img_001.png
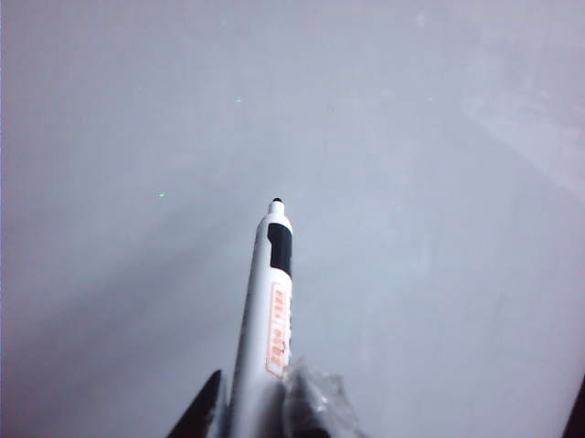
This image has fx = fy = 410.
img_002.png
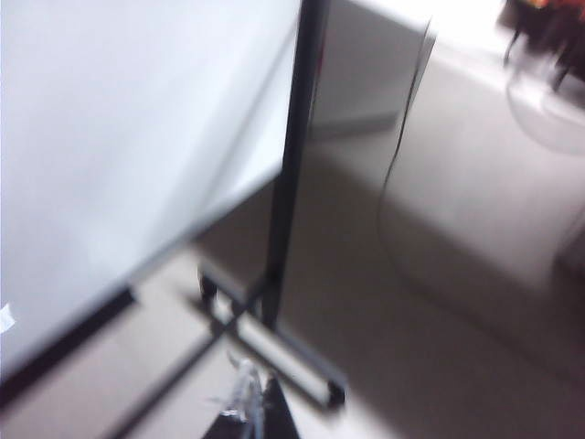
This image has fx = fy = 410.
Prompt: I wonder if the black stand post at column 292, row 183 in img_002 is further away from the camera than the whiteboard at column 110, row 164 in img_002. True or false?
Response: True.

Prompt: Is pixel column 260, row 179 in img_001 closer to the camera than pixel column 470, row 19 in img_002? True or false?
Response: True.

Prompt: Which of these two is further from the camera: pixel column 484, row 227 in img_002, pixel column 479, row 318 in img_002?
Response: Pixel column 484, row 227 in img_002.

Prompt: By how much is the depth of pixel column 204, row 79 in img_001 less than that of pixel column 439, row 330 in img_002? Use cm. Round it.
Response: 99 centimetres.

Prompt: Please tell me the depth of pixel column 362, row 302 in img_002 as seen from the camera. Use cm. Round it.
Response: About 134 centimetres.

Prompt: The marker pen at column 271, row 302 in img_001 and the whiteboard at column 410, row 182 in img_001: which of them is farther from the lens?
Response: The whiteboard.

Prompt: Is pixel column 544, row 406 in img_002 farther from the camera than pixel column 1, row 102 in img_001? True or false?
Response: True.

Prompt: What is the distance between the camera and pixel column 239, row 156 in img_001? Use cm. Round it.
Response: About 33 centimetres.

